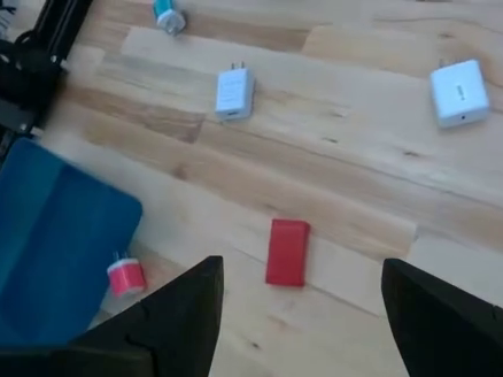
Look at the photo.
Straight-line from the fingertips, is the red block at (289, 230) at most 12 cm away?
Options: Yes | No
No
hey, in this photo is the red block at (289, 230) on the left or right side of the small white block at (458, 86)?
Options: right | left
left
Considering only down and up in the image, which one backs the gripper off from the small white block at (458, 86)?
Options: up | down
down
